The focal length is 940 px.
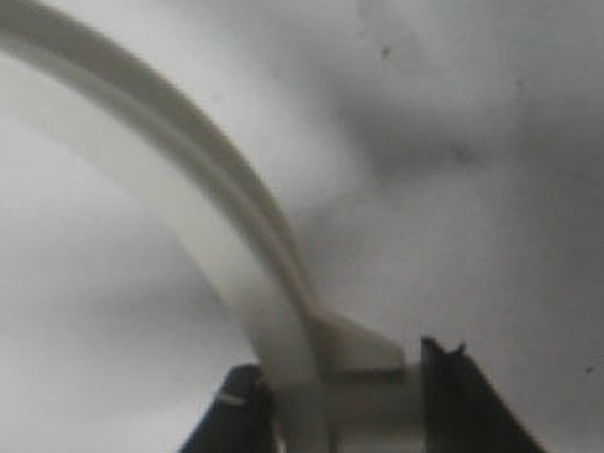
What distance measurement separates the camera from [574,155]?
5.74 inches

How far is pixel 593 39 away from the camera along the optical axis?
13.9cm

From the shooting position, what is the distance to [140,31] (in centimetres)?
14.9

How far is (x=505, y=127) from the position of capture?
0.146m

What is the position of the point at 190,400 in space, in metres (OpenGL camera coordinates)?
(-0.020, -0.031, -0.174)

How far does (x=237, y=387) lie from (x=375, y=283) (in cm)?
5.7

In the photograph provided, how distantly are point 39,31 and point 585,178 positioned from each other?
0.086 meters

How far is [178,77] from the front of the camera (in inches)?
5.94

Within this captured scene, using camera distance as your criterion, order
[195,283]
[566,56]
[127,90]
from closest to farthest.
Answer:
[127,90] → [566,56] → [195,283]

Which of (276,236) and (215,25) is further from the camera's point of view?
(215,25)

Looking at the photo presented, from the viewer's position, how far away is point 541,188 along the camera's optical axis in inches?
5.86

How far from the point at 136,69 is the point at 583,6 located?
0.068m

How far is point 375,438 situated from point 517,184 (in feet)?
0.179

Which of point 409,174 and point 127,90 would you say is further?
point 409,174

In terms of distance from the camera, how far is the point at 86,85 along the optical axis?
10.2cm

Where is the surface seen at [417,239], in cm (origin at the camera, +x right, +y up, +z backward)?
(1.9, -0.2, -15.5)

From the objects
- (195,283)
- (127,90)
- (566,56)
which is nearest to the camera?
(127,90)

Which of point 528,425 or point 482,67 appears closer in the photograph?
point 482,67

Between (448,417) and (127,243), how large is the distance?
8.2 centimetres

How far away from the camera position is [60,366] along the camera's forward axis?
0.175 meters

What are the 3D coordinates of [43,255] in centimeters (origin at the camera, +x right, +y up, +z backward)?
(-4.5, -0.5, -16.7)

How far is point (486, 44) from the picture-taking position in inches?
5.57
